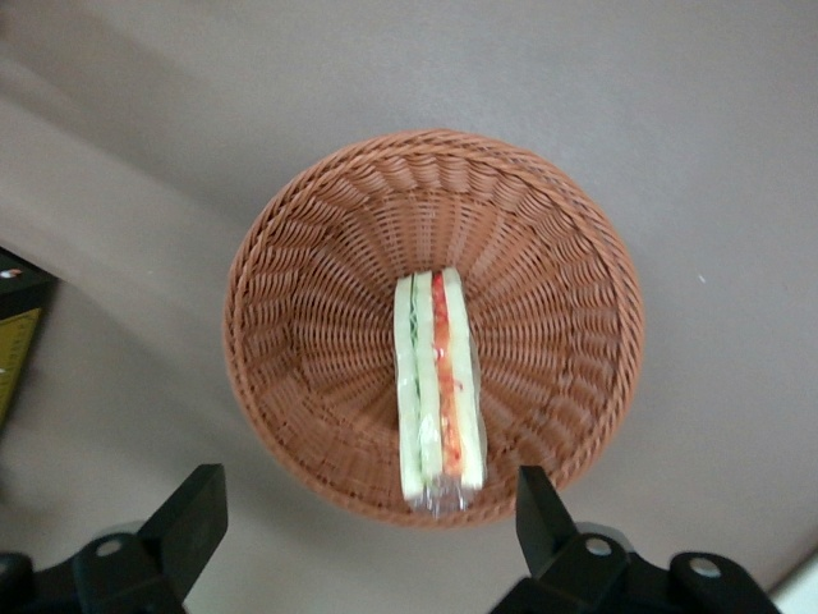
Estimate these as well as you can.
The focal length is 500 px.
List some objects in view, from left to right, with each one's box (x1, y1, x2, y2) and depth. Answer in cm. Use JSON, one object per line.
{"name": "black and yellow box", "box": [0, 248, 55, 431], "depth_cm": 36.9}
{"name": "brown wicker basket", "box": [224, 129, 643, 527], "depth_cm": 37.2}
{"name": "wrapped sandwich", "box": [394, 269, 486, 516], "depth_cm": 29.9}

